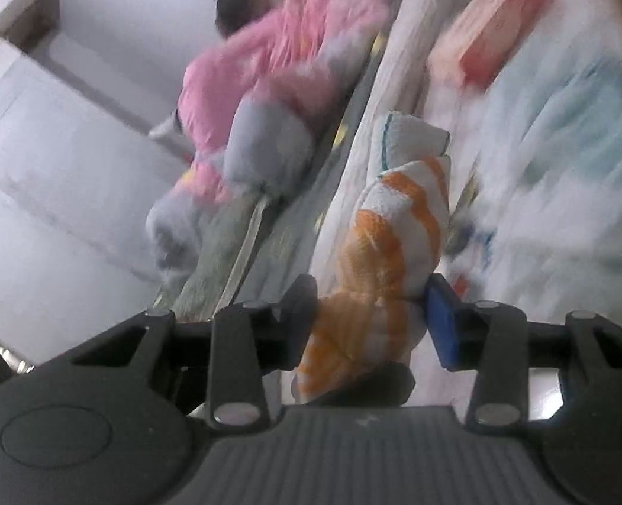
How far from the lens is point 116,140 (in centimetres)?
306.7

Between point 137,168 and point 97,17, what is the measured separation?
1.53 m

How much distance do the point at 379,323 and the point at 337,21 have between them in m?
1.14

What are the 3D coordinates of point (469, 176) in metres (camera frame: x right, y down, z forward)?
(0.167, -0.078, 0.438)

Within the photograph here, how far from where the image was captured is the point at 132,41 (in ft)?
10.83

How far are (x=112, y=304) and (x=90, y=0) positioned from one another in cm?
252.7

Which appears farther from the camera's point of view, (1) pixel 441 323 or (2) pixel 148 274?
(2) pixel 148 274

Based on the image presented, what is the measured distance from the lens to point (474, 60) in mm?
474

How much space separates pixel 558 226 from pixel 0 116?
141.34 inches

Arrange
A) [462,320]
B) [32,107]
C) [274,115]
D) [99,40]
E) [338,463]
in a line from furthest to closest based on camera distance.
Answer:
[99,40], [32,107], [274,115], [462,320], [338,463]

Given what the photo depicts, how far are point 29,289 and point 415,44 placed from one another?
2.89 metres

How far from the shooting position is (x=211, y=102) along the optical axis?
49.69 inches

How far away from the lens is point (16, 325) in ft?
8.02

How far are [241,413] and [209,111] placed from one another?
132.3 centimetres

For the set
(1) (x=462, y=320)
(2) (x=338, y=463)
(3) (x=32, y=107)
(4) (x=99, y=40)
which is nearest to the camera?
(2) (x=338, y=463)

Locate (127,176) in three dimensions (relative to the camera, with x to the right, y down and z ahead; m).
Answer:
(-1.382, -0.521, 3.059)

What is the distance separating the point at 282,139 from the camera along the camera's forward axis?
857mm

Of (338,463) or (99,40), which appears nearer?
(338,463)

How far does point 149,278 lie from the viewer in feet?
9.80

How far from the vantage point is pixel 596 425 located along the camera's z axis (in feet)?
0.16

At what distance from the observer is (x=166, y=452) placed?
0.05 meters

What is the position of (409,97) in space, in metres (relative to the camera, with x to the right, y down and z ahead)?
(0.141, -0.224, 0.600)

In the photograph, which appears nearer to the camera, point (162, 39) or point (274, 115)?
point (274, 115)
